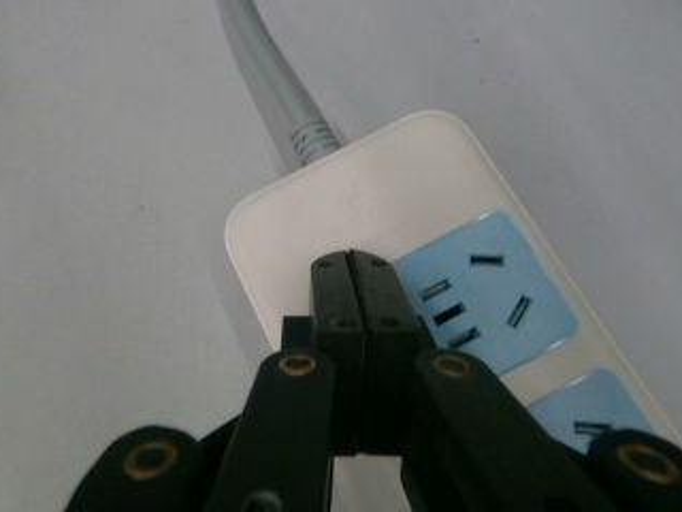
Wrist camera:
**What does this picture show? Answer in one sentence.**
A closed black gripper is held over a white power strip with light blue socket panels and a grey cord, lying on a pale surface.

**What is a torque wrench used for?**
It is used to tighten a bolt or nut to a specific torque.

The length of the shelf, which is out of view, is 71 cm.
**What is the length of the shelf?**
71 cm

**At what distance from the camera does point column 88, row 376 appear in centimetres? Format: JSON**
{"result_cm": 13.6}

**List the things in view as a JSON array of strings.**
["black gripper", "white power strip", "blue socket panels", "grey cord", "pale surface"]

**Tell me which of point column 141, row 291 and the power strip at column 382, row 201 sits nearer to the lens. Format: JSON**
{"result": "power strip at column 382, row 201"}

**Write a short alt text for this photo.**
Black gripper above a white power strip

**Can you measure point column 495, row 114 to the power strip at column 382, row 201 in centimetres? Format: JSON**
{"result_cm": 6.3}

